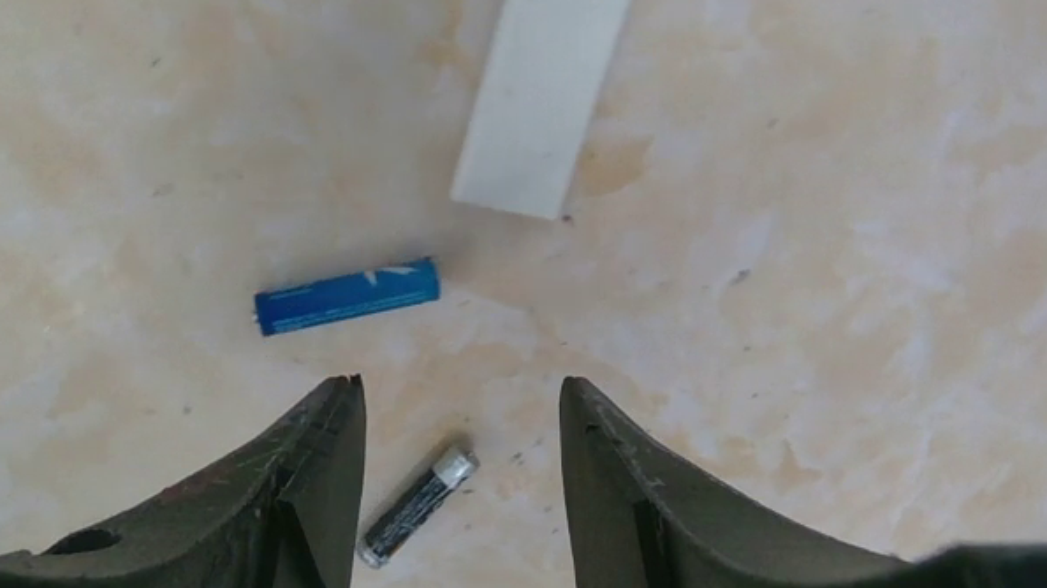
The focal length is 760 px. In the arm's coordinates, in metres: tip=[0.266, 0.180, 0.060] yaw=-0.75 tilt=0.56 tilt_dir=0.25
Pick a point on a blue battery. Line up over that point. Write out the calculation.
Blue battery: pixel (347, 294)
Where the gripper would land: (403, 307)
Error right in the image ≈ -0.013 m
Error up in the image ≈ 0.004 m
Image right, in the arm's axes = (cos(yaw), sin(yaw)) = (cos(-0.75), sin(-0.75)) = (0.732, -0.682)
Image up, in the arm's axes = (-sin(yaw), cos(yaw)) = (0.682, 0.732)
Move = error right × image right + error up × image up = -0.013 × (0.732, -0.682) + 0.004 × (0.682, 0.732) = (-0.007, 0.012) m
Target = tip + move = (0.266, 0.180) + (-0.007, 0.012) = (0.259, 0.192) m
Length of the move = √((-0.007)² + 0.012²) = 0.014 m
Lined up to begin with (within 0.02 m)? 0.014 < 0.02, so yes
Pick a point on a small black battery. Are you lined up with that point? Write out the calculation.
Small black battery: pixel (417, 506)
Where the gripper would land: (403, 307)
Error right in the image ≈ 0.002 m
Error up in the image ≈ -0.060 m
Image right, in the arm's axes = (cos(yaw), sin(yaw)) = (cos(-0.75), sin(-0.75)) = (0.732, -0.682)
Image up, in the arm's axes = (-sin(yaw), cos(yaw)) = (0.682, 0.732)
Move = error right × image right + error up × image up = 0.002 × (0.732, -0.682) + (-0.060) × (0.682, 0.732) = (-0.039, -0.045) m
Target = tip + move = (0.266, 0.180) + (-0.039, -0.045) = (0.227, 0.135) m
Length of the move = √((-0.039)² + (-0.045)²) = 0.060 m
Lined up (within 0.02 m)? 0.060 ≥ 0.02, so no
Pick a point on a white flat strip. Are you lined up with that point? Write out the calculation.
White flat strip: pixel (558, 39)
Where the gripper would land: (403, 307)
Error right in the image ≈ 0.036 m
Error up in the image ≈ 0.061 m
Image right, in the arm's axes = (cos(yaw), sin(yaw)) = (cos(-0.75), sin(-0.75)) = (0.732, -0.682)
Image up, in the arm's axes = (-sin(yaw), cos(yaw)) = (0.682, 0.732)
Move = error right × image right + error up × image up = 0.036 × (0.732, -0.682) + 0.061 × (0.682, 0.732) = (0.068, 0.020) m
Target = tip + move = (0.266, 0.180) + (0.068, 0.020) = (0.334, 0.200) m
Length of the move = √(0.068² + 0.020²) = 0.071 m
Lined up (within 0.02 m)? 0.071 ≥ 0.02, so no
